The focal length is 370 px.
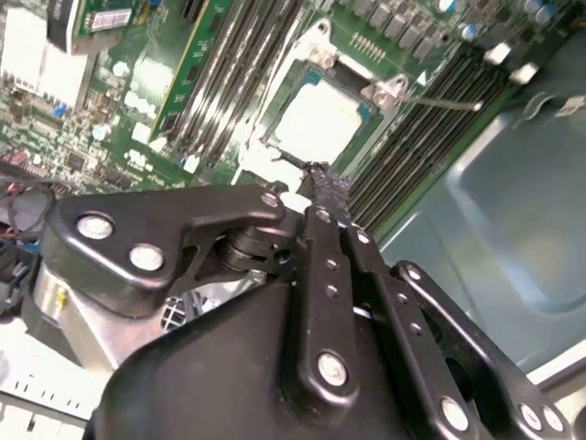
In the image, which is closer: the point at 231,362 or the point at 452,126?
the point at 231,362

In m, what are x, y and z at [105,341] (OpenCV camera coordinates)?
(-0.033, 0.022, 0.063)

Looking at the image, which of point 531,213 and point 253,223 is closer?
point 253,223

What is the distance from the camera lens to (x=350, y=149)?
0.783 ft

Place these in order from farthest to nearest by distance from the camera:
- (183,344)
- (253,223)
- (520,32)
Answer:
(520,32) > (253,223) > (183,344)

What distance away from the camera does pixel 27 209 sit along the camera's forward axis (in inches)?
10.76

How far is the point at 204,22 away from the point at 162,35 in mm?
44

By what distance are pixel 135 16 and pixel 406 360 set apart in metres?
0.203

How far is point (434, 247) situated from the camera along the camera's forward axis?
0.727 feet

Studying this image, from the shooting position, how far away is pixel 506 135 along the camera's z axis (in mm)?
215

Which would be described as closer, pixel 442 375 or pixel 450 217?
pixel 442 375

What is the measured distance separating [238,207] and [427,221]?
6.84 inches

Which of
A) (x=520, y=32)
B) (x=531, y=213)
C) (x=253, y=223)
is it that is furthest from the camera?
(x=520, y=32)

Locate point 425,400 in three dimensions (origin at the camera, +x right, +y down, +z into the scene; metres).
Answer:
(0.024, 0.033, 0.065)

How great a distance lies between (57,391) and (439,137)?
0.324m

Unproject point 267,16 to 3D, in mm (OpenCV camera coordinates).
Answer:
(-13, -111, 199)

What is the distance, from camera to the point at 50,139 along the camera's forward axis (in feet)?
0.811

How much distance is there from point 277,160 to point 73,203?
178 mm

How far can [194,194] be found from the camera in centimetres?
9.7

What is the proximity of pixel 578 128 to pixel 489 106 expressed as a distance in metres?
0.057

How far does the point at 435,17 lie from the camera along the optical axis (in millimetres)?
197

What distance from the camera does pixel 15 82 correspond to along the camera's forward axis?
0.224 meters

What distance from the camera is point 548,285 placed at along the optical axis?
14.6 centimetres
